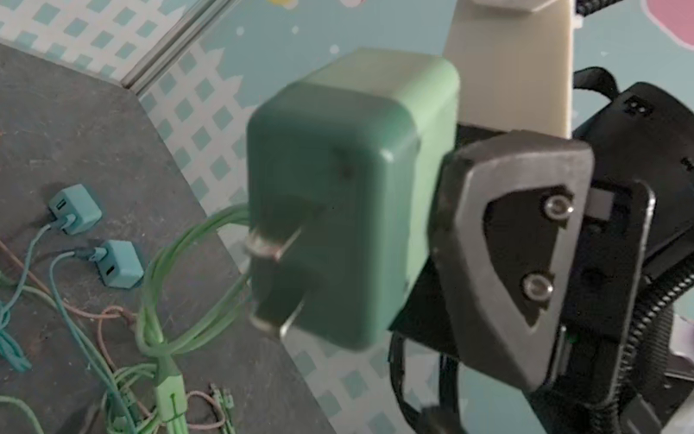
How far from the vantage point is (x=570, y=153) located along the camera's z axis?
0.522 feet

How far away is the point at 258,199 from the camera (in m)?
0.10

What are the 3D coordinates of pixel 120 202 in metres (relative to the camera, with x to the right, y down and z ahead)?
(-0.277, -0.018, 0.677)

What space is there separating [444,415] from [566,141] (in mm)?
94

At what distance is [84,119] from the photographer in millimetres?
712

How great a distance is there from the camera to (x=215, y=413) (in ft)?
2.00

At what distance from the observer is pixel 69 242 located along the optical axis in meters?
0.55

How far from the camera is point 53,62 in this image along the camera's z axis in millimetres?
723

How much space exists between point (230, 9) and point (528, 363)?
0.88m

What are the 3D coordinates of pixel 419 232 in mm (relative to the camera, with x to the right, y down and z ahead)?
(12, 2, 112)

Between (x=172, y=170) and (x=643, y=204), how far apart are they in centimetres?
76.3

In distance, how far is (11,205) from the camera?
19.88 inches

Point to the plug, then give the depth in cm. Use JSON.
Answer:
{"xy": [350, 195], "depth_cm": 9.2}

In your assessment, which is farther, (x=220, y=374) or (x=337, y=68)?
(x=220, y=374)

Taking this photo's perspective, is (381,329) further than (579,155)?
No

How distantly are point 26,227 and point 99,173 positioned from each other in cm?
17.5

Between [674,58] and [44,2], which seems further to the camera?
[674,58]

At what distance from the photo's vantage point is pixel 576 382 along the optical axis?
19.1 cm
